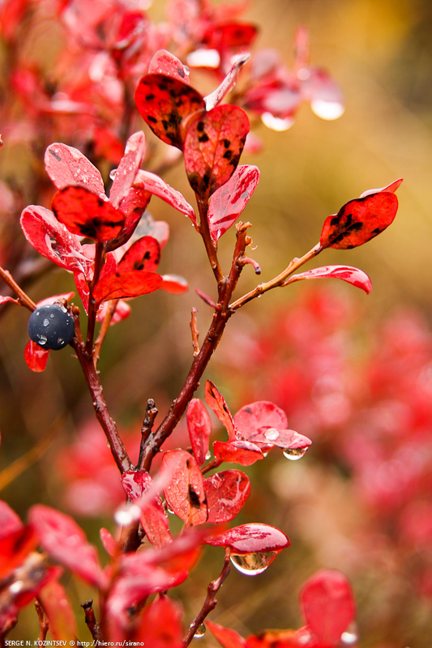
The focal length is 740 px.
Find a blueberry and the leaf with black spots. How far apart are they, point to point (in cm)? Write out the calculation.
Blueberry: at (51, 326), depth: about 12.1 cm
Leaf with black spots: at (215, 147), depth: about 11.3 cm
Offset across the image: about 3.8 cm
Depth offset = 12.1 - 11.3 = 0.8 cm
Straight-line distance = sqrt(offset across the image^2 + depth offset^2) = sqrt(3.8^2 + 0.8^2) = 3.9 cm
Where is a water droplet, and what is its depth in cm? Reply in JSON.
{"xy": [252, 561], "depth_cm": 12.5}
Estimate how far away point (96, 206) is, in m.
0.108
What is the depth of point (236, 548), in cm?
11.9
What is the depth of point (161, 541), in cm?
11.2
